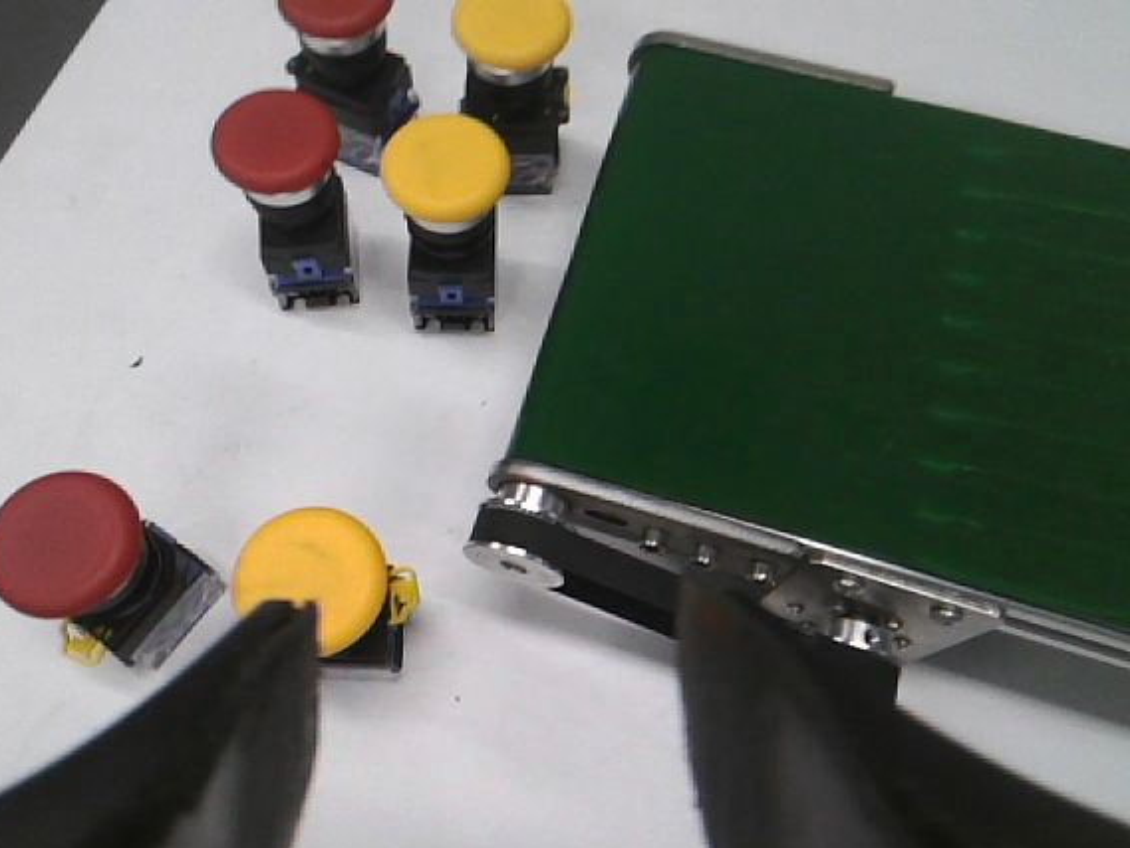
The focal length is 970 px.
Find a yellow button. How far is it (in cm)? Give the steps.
Pixel: (447, 163)
Endpoints: (382, 167), (509, 167)
Span in the image = 509 - 382 = 127 px
True span ≈ 3.7 cm
Depth = focal length × true span / span in the image = 970 × 3.7 / 127 = 28.3 cm
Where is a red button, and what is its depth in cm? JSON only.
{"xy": [64, 545], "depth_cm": 24.3}
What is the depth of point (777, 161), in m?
0.294
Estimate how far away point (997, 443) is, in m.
0.258
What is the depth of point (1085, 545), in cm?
24.7
